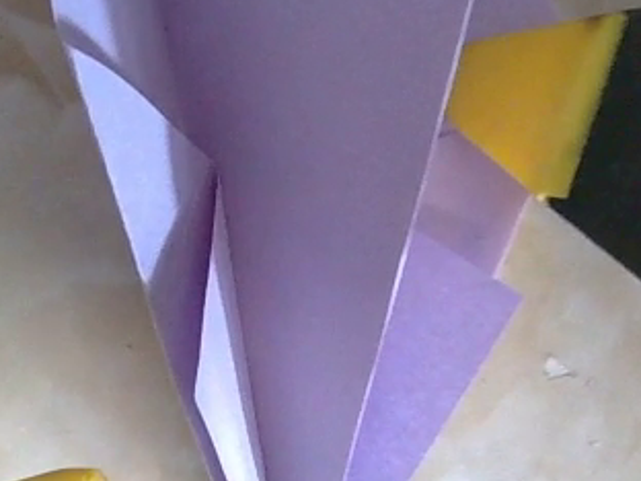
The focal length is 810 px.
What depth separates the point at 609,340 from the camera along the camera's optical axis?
208 millimetres

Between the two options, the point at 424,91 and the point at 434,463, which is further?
the point at 434,463

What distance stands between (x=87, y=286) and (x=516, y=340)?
102mm

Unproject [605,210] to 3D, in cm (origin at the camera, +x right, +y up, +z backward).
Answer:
(4.8, 0.5, -13.4)

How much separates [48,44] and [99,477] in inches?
2.63

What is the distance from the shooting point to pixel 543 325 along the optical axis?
19.3cm

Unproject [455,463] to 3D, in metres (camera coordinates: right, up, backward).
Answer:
(0.031, -0.051, -0.183)

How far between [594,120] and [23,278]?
9.5 cm

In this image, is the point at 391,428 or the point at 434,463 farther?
the point at 434,463

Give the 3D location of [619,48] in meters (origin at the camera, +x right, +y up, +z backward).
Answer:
(0.050, 0.032, -0.131)

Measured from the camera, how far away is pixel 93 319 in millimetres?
134

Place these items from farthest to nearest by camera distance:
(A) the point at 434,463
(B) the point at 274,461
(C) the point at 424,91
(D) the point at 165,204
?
(A) the point at 434,463 → (B) the point at 274,461 → (D) the point at 165,204 → (C) the point at 424,91

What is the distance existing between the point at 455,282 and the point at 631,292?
8.3 cm

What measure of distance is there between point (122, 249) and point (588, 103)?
81 millimetres

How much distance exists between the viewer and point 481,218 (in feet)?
0.532

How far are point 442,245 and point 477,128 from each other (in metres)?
0.023

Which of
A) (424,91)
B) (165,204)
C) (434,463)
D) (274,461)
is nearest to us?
(424,91)

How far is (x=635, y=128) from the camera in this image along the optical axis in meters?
0.131

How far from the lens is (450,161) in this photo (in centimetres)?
16.1

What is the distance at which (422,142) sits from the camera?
0.346 feet

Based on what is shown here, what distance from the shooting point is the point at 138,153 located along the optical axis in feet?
0.392

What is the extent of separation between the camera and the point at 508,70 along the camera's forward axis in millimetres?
147
